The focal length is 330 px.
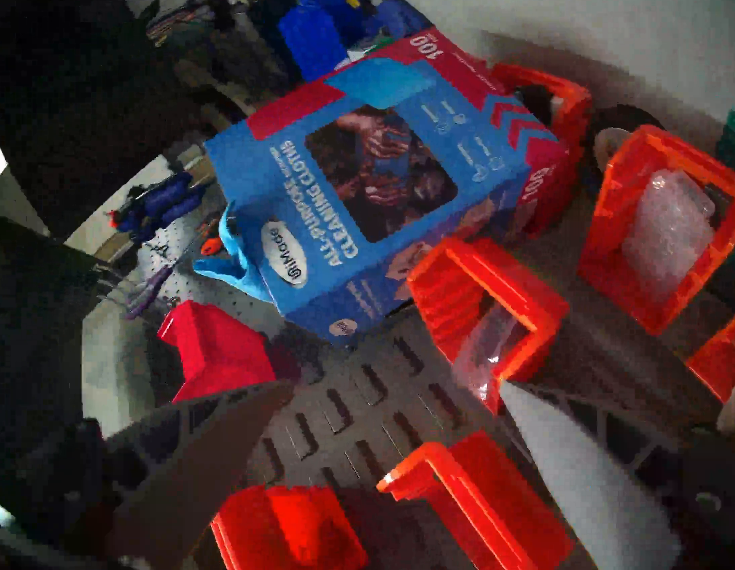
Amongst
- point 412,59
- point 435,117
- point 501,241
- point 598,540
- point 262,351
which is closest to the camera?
point 598,540

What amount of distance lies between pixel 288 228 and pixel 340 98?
0.123 meters

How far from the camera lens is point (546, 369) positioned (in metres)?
0.311

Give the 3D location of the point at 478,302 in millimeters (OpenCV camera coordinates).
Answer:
(109, 17, 313)

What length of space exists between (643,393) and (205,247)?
2.223 ft

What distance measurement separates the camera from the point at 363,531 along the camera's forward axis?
0.297 metres

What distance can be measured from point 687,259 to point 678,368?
128mm

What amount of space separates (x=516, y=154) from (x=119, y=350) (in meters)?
0.958

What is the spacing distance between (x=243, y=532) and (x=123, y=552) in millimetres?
190

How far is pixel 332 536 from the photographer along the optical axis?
0.249 meters

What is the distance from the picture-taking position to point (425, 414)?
33.5cm

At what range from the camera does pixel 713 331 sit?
24.5 cm

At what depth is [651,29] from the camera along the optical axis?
214mm

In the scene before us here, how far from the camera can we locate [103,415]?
2.262 feet

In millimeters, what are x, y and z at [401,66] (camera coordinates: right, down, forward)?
(28, -187, 266)

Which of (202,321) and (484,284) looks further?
(202,321)

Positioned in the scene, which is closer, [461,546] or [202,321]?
[461,546]

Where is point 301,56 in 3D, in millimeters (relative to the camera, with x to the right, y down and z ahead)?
(-150, -504, 686)

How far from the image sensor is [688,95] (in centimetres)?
22.4

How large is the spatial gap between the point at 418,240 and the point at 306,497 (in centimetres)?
23.2

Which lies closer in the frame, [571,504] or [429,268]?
[571,504]

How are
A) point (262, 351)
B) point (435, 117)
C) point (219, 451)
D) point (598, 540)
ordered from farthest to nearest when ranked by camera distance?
point (262, 351), point (435, 117), point (219, 451), point (598, 540)

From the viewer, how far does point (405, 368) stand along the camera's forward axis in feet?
1.212
